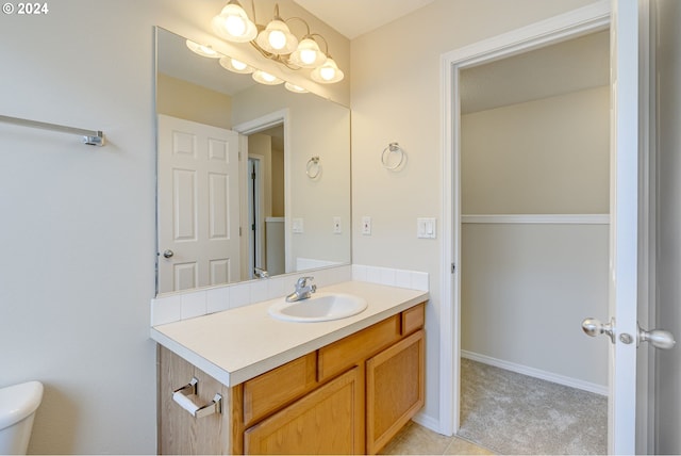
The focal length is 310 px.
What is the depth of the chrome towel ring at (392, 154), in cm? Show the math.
Edge pixels: (393, 142), (393, 170)
Physical span ≈ 17.6 cm
Span in the image = 170 − 142 = 28 px
Depth = focal length × physical span / span in the image = 310 × 17.6 / 28 = 194.9 cm
